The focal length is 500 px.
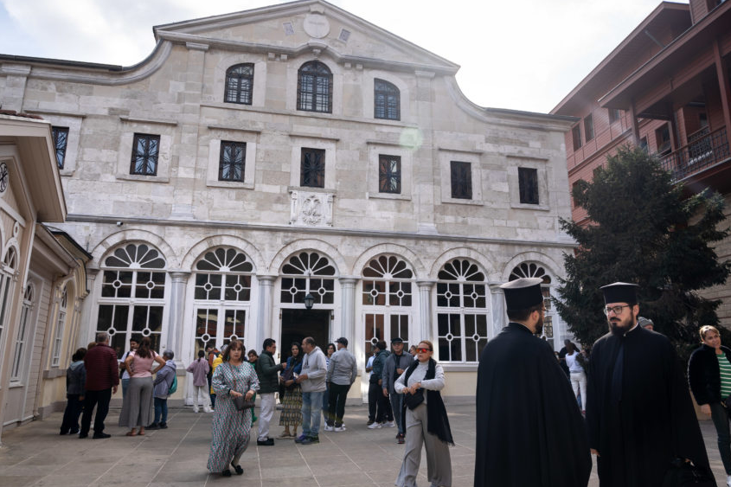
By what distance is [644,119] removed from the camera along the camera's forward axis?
21.3 m

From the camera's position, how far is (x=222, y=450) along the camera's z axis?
20.7 feet

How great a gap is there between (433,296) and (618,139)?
1294 cm

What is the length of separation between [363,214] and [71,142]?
8.99m

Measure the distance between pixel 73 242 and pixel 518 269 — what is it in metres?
13.2

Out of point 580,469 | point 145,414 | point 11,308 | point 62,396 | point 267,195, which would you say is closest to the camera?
point 580,469

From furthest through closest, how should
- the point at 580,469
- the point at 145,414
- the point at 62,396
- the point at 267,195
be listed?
the point at 267,195, the point at 62,396, the point at 145,414, the point at 580,469

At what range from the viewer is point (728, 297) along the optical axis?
556 inches

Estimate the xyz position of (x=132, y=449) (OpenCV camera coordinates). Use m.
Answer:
(-3.78, 3.34, 8.11)

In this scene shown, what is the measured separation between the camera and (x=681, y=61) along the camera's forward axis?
15.4 meters

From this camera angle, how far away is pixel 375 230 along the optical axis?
1592 centimetres

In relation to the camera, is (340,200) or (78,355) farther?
(340,200)

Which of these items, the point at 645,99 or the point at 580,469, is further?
the point at 645,99

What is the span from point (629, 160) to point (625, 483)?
11175 mm

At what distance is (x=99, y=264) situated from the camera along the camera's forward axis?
14.1 metres

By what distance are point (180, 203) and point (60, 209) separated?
6724mm

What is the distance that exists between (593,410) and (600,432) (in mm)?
165

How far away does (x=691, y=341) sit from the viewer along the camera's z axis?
11798mm

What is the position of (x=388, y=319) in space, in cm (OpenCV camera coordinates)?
(73, 237, 1562)

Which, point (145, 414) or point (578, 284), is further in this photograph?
point (578, 284)

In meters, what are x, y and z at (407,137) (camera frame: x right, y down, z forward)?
(1.41, -3.60, 17.11)

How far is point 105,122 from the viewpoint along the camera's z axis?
1512 cm

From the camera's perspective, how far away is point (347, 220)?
15871 mm
